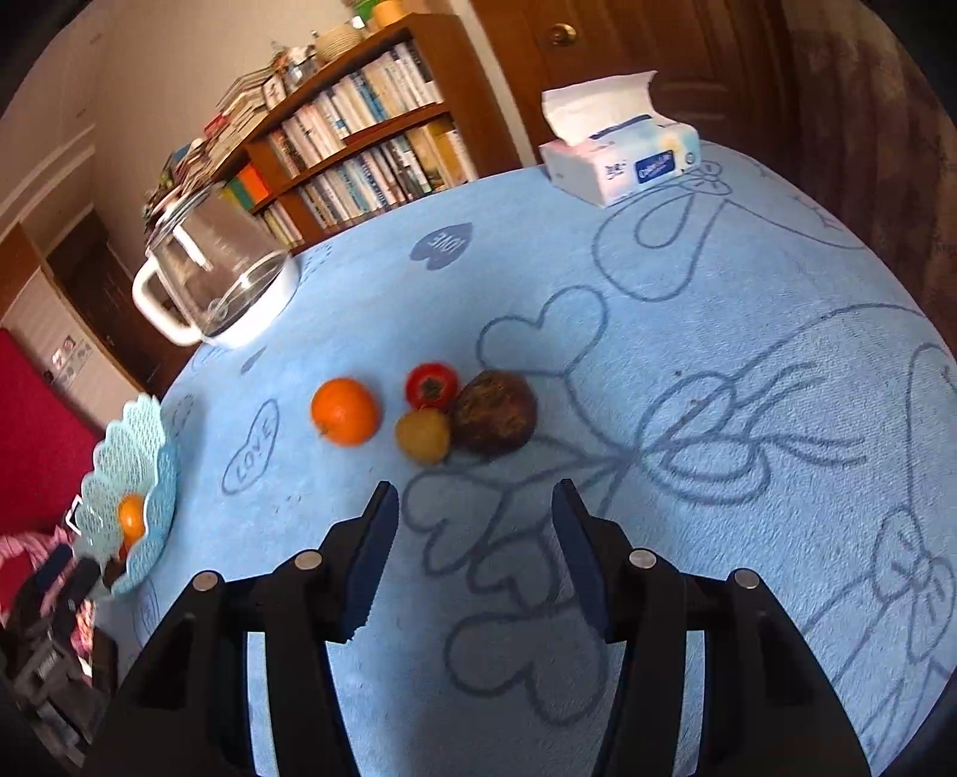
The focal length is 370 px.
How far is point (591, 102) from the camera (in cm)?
23.2
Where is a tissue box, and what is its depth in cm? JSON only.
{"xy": [622, 162], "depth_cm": 23.5}
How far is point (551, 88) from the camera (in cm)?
73.4
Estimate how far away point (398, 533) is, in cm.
15.8
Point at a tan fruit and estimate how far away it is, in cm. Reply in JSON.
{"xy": [423, 435], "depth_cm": 16.3}
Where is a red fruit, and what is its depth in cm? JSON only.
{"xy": [432, 384], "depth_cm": 17.7}
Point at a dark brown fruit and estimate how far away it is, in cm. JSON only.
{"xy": [494, 413], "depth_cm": 15.6}
